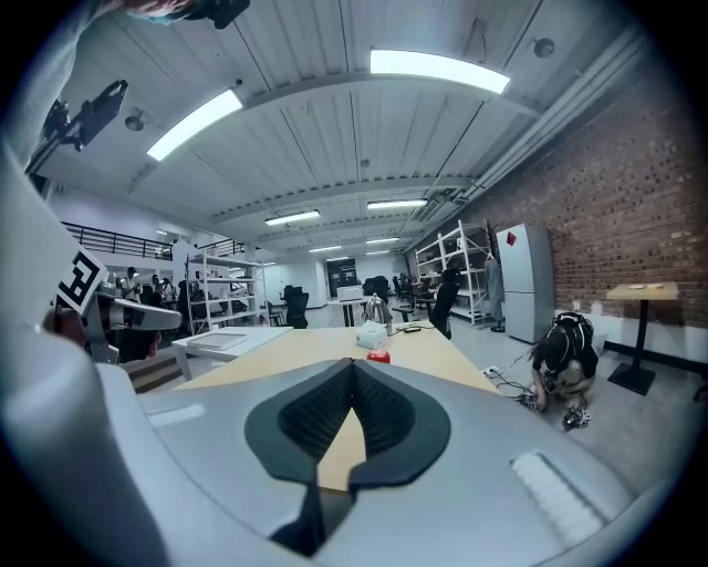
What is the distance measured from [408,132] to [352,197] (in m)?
1.787

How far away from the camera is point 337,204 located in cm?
349.0

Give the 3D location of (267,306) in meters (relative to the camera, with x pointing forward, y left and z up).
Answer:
(4.079, 2.342, -0.753)

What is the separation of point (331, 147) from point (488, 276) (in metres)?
3.000

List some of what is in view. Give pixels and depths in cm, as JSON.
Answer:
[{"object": "apple", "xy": [378, 354], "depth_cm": 48.8}]

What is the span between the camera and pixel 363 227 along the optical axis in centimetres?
467.6

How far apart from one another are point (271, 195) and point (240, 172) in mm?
802

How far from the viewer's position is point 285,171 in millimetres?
2167

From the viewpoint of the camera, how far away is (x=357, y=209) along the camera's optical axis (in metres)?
3.880

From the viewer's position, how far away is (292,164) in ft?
6.744

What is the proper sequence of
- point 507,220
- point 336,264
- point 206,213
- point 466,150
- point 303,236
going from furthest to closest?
point 336,264 > point 303,236 > point 206,213 > point 507,220 > point 466,150

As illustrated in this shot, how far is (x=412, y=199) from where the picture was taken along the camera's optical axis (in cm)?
290.4

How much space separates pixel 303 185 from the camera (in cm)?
262.2

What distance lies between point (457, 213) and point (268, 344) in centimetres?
447.0

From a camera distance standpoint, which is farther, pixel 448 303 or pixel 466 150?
pixel 466 150

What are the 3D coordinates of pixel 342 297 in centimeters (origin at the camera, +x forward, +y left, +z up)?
(295.7, 24.3, -35.1)

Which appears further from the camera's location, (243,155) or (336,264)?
(336,264)

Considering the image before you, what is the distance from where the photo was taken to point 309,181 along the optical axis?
8.301 ft
